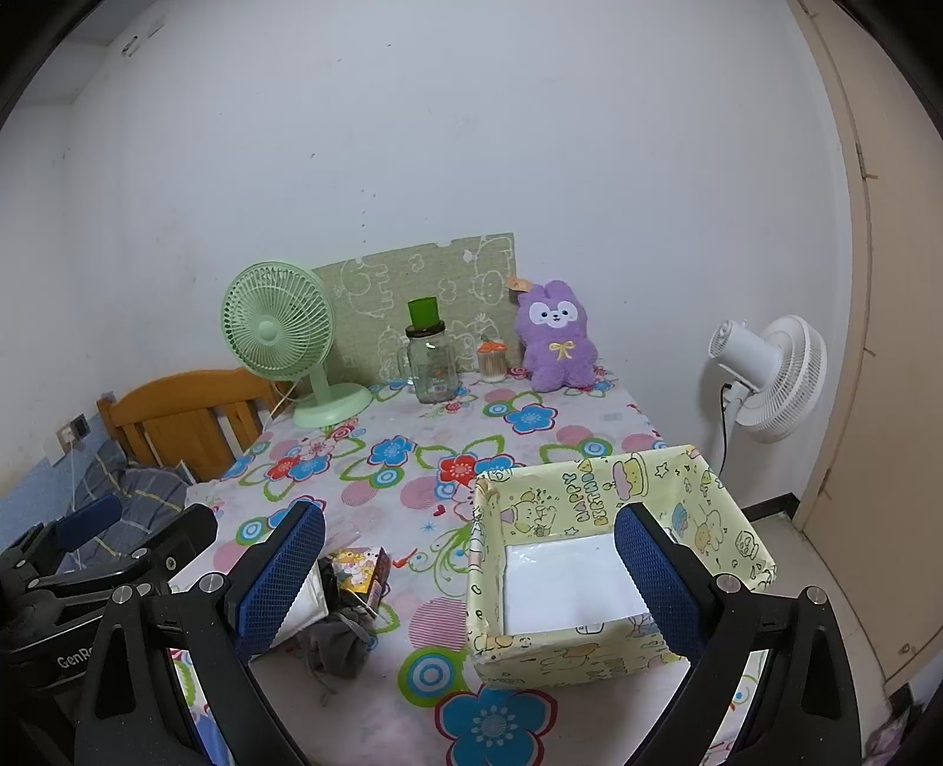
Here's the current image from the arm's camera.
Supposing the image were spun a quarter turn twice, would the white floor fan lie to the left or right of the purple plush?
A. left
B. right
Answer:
A
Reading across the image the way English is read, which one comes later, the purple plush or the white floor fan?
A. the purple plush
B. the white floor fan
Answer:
B
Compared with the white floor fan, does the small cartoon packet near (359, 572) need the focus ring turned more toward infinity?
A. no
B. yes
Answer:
A
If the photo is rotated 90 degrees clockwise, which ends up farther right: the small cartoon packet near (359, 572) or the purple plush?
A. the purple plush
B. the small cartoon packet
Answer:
A
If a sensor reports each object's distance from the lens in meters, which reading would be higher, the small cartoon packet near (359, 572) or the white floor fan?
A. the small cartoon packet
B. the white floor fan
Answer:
B
